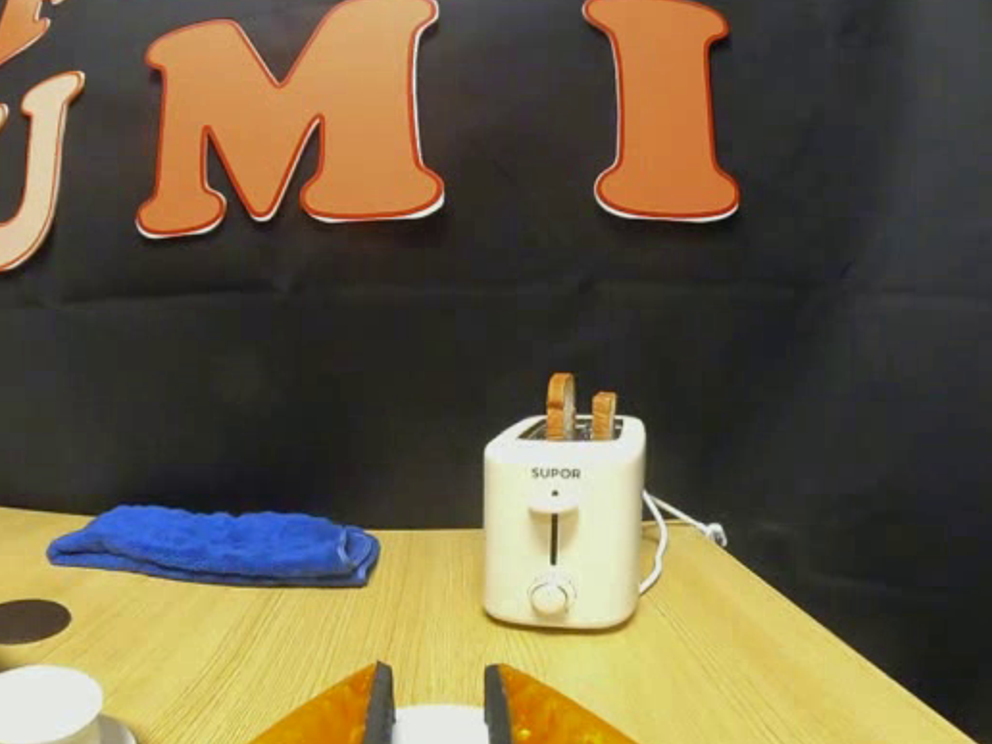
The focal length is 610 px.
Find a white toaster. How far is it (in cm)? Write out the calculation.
Location: (566, 485)
Opposite edges: (485, 521), (641, 521)
Size in pixels = 641 - 485 = 156 px
True size ≈ 11.9 cm
Depth = focal length × true size / size in pixels = 610 × 11.9 / 156 = 46.5 cm
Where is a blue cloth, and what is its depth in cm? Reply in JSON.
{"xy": [206, 546], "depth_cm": 59.9}
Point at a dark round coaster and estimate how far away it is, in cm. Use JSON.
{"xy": [27, 620], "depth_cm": 43.4}
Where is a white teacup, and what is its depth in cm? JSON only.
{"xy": [27, 710], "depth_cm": 23.4}
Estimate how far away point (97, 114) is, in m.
0.661
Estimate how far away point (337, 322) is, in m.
0.667
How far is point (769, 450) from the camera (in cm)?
61.3
